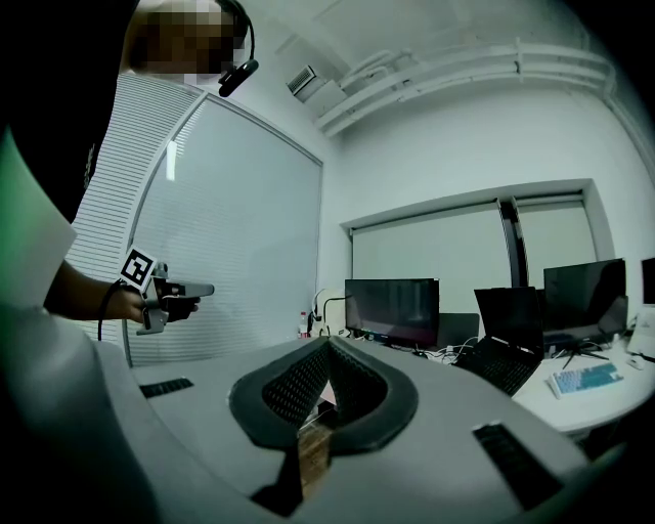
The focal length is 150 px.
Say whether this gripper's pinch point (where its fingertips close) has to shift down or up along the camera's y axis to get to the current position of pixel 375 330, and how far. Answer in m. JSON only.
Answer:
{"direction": "down", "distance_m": 0.399}

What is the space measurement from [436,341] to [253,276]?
108.7cm

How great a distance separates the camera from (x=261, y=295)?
0.878 metres

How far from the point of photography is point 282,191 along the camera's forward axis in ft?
3.482

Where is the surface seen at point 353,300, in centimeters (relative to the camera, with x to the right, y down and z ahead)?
(16.1, 28.4, 105.9)

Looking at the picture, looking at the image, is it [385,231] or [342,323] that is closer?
[342,323]

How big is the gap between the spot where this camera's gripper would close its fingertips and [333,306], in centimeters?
96.4

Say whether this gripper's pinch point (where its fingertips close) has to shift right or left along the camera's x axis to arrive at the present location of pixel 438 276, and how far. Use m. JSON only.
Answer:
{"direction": "right", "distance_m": 0.799}

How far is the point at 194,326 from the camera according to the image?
1.908 feet

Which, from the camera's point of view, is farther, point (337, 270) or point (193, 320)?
point (337, 270)

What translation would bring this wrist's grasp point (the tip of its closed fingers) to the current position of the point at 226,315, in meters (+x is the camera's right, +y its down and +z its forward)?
(-0.547, 0.245, 0.604)

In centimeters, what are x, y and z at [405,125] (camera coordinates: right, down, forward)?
(74.6, -133.9, 116.1)

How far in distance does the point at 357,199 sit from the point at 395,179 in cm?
39.1

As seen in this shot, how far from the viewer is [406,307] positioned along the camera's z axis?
0.810m

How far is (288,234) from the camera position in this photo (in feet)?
3.499

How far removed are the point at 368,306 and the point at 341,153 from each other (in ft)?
5.839

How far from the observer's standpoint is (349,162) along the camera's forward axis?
5.182 feet

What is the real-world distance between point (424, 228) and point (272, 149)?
133.7 centimetres

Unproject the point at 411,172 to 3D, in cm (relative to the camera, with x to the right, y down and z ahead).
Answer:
(66.7, -71.9, 109.0)

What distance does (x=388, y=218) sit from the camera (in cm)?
130.1

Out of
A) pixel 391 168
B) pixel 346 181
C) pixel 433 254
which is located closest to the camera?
pixel 433 254

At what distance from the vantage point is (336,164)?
1581mm

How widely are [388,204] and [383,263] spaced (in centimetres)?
50.5

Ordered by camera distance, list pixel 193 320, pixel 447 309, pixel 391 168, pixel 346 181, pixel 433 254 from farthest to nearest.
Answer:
1. pixel 346 181
2. pixel 391 168
3. pixel 433 254
4. pixel 447 309
5. pixel 193 320

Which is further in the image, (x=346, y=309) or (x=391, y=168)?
(x=391, y=168)

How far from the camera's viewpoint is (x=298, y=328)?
104.4cm

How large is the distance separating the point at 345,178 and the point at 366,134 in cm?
61.9
